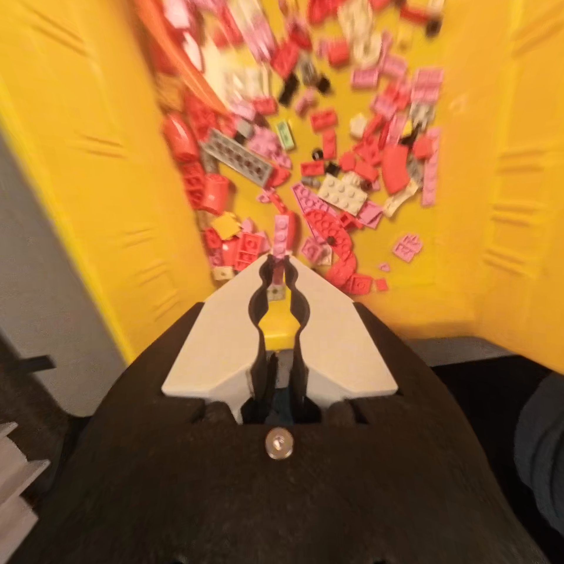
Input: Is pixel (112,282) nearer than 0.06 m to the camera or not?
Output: No.
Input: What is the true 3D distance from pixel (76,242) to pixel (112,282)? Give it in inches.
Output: ~0.9 in.
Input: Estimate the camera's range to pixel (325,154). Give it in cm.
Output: ~16.5 cm.
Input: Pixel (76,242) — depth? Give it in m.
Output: ~0.104 m.
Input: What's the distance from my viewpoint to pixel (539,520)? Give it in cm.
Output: ~29.7 cm.
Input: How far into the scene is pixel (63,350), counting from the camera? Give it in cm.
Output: ~27.3 cm.
